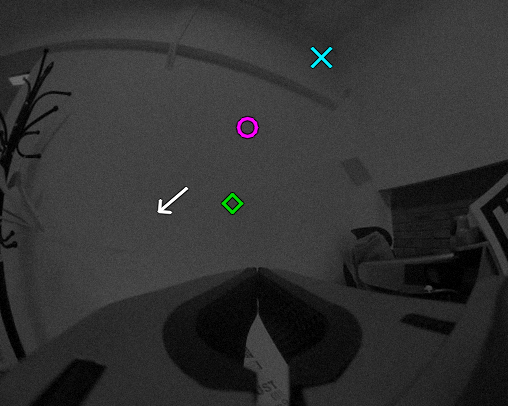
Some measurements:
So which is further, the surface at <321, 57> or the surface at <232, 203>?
the surface at <321, 57>

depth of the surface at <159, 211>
64.3 cm

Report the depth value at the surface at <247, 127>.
85.1 cm

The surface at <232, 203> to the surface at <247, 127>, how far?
44.1 cm

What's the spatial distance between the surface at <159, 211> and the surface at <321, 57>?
191.6 cm

